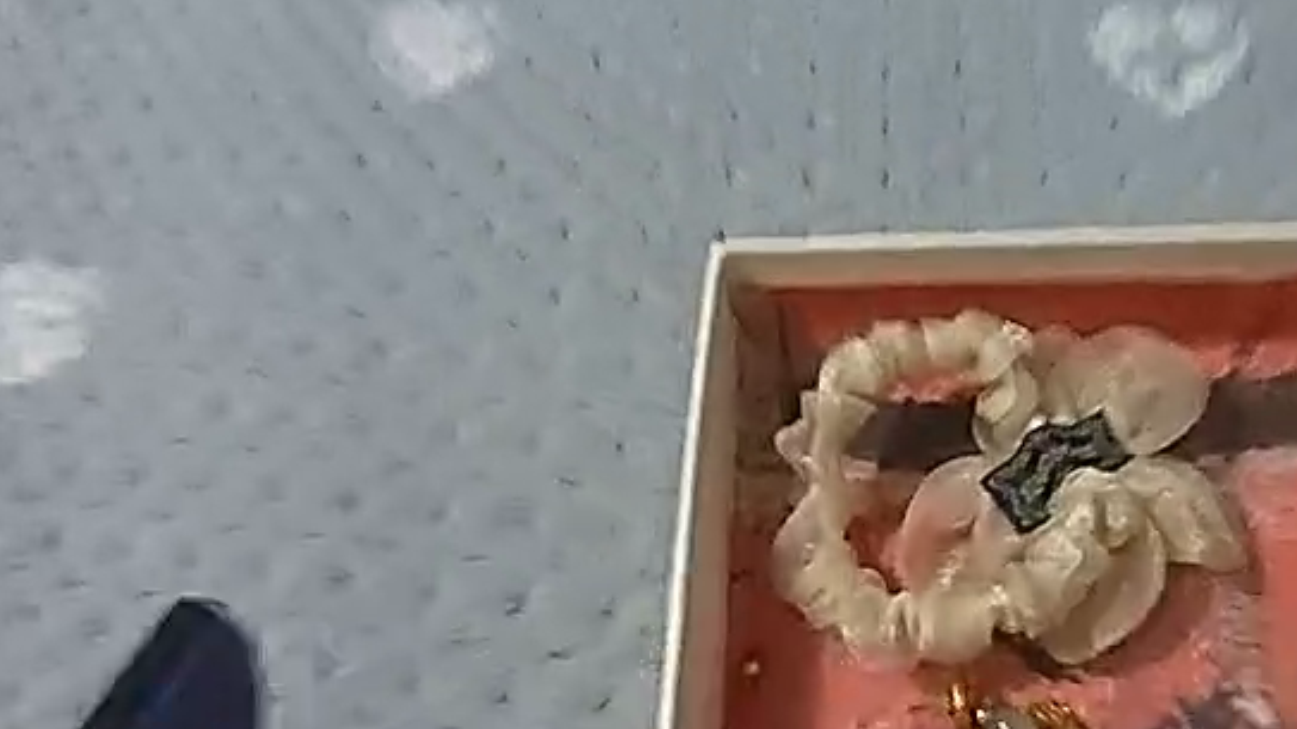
After a top-bottom mirror of this image, would the beige scrunchie sit in the right or left half? -> Right
Suppose the image is cut in two down the middle and only the right piece is saved. Is the beige scrunchie in the saved piece? -> Yes
